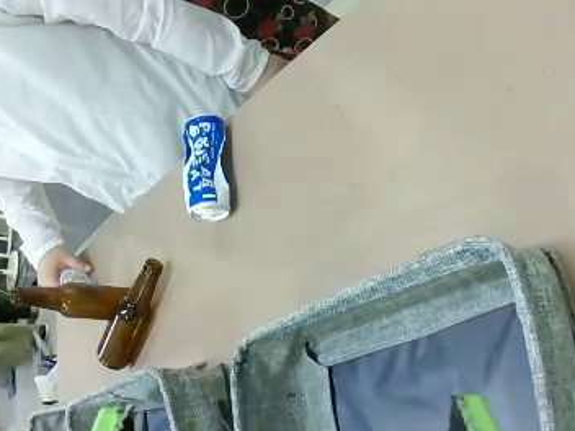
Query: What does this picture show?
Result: It shows a tabletop with a drink can, brown glass bottles and grey fabric bins, with a person in white standing beside it.
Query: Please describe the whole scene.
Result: A blue-and-white can and two brown bottles are on or above a tan table, with grey fabric bins along the near edge. A person dressed in white is at the far side, with one hand near the bottles. Bits of green show at the bottom of the view, over the bins.
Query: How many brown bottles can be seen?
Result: There are two brown bottles.
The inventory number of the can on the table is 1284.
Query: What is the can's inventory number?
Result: The can's inventory number is 1284.
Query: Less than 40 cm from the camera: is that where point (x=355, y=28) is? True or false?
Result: False.
